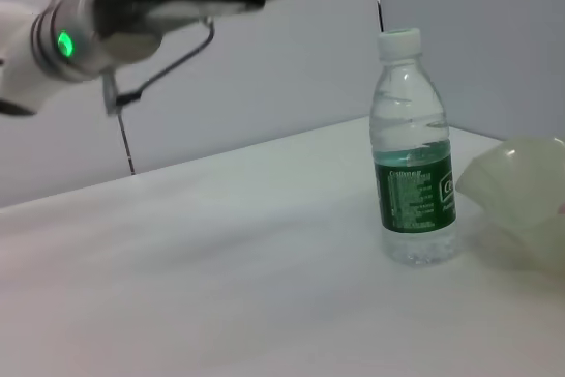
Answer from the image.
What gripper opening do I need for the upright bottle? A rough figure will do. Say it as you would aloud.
fifty-seven millimetres
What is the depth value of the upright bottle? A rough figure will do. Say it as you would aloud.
four hundred fifty millimetres
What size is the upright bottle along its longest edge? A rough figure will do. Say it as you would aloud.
one hundred seventy-seven millimetres
